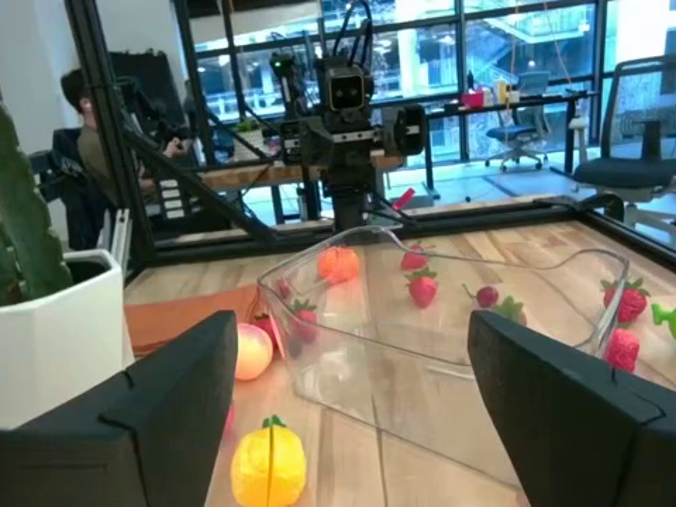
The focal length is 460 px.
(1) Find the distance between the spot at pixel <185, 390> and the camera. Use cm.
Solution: 7.1 centimeters
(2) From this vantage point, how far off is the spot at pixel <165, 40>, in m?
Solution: 3.472 meters
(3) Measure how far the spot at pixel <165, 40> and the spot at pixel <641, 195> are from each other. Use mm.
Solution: 3341 millimeters
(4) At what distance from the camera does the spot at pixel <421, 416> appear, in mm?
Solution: 311 millimeters
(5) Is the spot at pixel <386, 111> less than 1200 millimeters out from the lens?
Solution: yes
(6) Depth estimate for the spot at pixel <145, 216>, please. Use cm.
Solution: 76.0 centimeters
